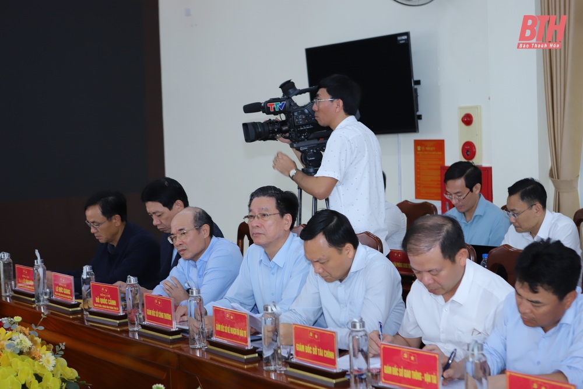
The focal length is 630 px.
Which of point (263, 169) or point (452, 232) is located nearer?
point (452, 232)

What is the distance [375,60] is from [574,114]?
4.50 ft

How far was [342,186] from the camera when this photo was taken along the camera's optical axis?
279 centimetres

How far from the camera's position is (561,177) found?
3680 mm

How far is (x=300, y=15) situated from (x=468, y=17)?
146cm

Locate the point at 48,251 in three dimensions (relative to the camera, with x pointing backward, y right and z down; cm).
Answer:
(-518, -199, 46)

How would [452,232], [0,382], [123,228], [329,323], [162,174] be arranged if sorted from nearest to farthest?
1. [0,382]
2. [452,232]
3. [329,323]
4. [123,228]
5. [162,174]

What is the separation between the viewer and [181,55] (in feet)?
19.6

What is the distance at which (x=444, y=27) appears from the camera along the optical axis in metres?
4.14

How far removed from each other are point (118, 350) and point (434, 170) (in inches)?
107

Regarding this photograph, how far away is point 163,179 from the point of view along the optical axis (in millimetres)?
3193

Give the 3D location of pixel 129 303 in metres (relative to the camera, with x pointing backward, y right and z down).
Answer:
(-2.26, -0.58, 0.39)

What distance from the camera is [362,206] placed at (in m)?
2.77

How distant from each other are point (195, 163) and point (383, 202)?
3.37 metres

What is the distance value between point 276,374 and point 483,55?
9.51 ft

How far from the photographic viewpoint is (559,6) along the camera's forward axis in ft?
11.8

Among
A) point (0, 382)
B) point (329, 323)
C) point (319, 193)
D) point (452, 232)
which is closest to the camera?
point (0, 382)

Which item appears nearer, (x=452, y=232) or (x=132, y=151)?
(x=452, y=232)

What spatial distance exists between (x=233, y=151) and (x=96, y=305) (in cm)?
329

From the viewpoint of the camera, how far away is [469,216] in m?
3.70

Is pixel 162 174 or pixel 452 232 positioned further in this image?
pixel 162 174

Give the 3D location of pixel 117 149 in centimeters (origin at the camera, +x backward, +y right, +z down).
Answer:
(-562, -154, -40)

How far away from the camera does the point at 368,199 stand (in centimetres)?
278
